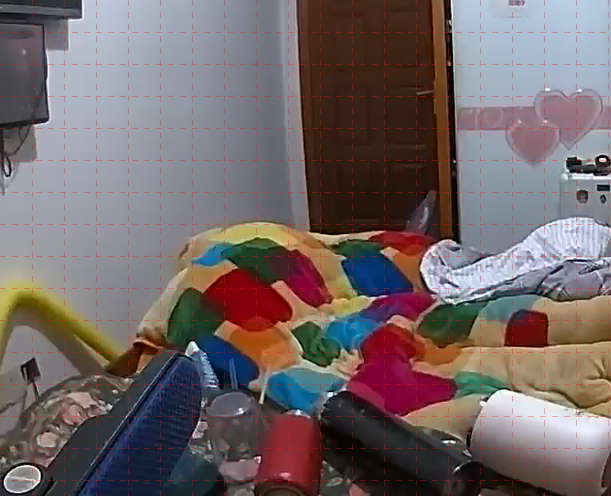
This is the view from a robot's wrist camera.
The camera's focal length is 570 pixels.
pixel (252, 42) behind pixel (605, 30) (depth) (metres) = 0.90
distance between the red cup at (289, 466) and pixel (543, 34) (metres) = 2.12
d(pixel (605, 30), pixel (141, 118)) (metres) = 1.88
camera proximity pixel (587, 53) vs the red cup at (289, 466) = red cup at (289, 466)
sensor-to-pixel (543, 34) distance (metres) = 2.06
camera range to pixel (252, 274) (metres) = 1.16
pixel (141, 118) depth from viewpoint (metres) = 2.08
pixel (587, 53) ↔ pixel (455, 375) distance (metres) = 1.73
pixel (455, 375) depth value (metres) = 0.90
